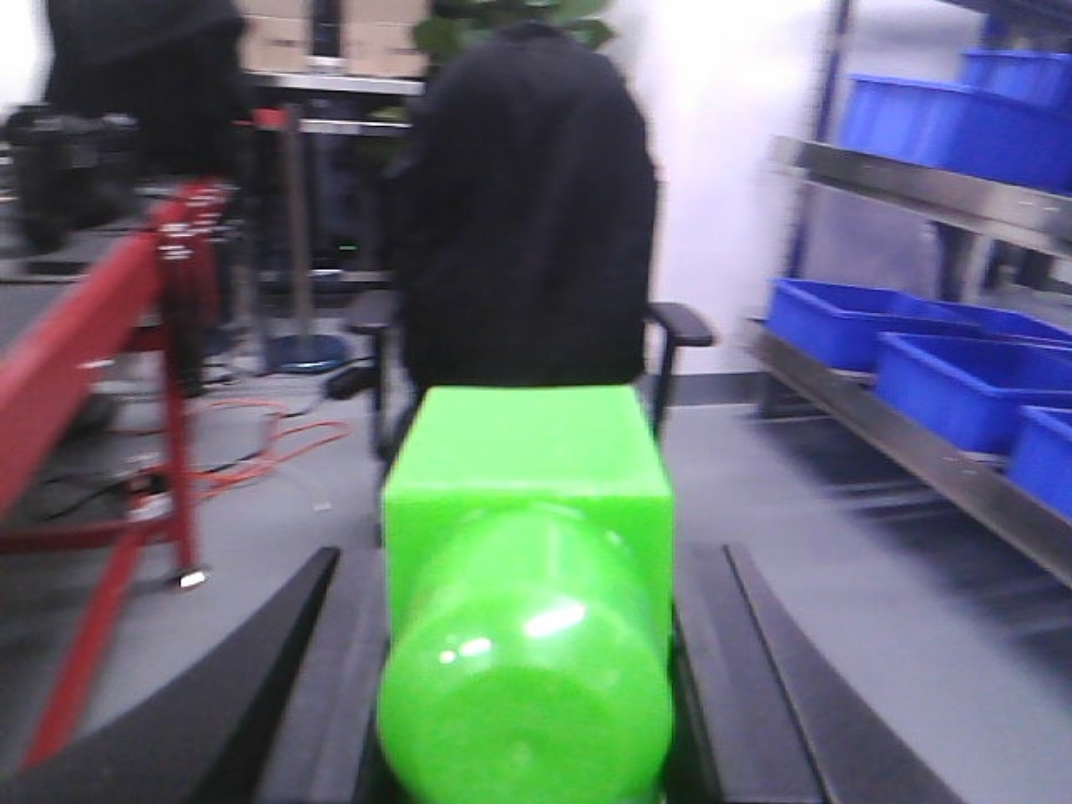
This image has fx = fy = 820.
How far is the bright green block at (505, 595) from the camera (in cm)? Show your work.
Real size ≈ 3.1 cm
Edges: (391, 595), (669, 595)
Size in pixels = 669 - 391 = 278 px
Distance = focal length · real size / size in pixels = 820 · 3.1 / 278 = 9.1 cm
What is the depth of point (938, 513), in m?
2.107
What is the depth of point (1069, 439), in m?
1.468
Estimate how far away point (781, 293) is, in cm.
223.0
